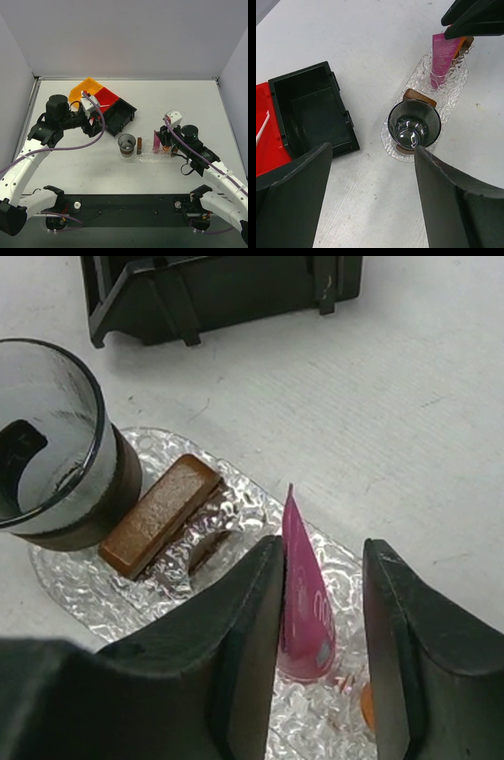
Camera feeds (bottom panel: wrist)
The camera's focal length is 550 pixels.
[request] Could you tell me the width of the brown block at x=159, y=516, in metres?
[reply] 0.022 metres.
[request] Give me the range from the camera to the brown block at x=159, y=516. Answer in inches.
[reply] 9.2 inches.
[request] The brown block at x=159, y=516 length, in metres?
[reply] 0.058 metres.
